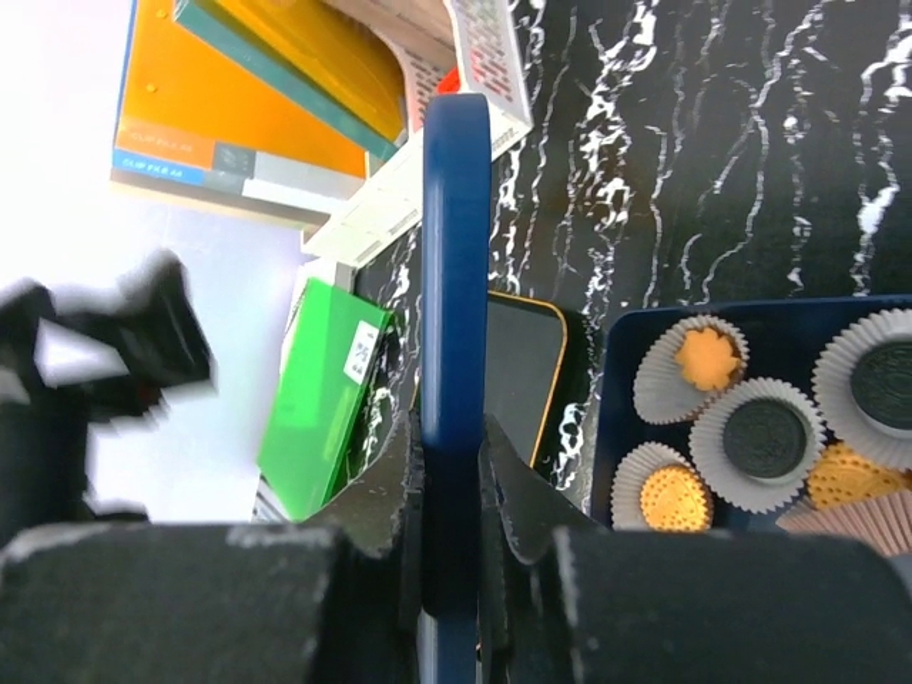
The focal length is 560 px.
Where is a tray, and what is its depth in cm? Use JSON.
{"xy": [787, 331], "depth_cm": 33.3}
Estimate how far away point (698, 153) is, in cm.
40.9
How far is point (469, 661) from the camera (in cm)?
11.4
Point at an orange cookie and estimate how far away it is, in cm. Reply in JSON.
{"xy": [676, 502], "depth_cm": 36.5}
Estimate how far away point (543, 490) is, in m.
0.09
